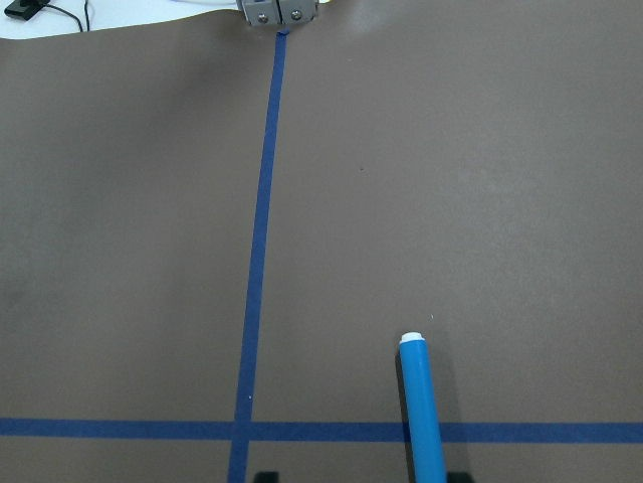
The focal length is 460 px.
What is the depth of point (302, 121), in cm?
38.1
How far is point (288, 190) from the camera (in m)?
0.35
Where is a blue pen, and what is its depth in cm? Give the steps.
Pixel: (414, 352)
Edges: (407, 410), (435, 406)
Apparent span = √((435 - 407)² + (410 - 406)²) = 28 px
Real span ≈ 1.5 cm
Depth = focal length · real span / apparent span = 460 · 1.5 / 28 = 24.6 cm
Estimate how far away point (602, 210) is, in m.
0.30
